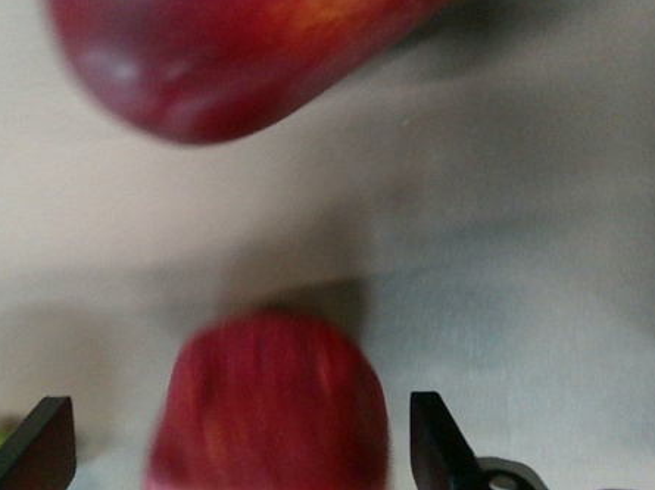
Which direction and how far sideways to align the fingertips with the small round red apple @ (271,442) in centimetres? My estimate is 0.8 cm to the right.
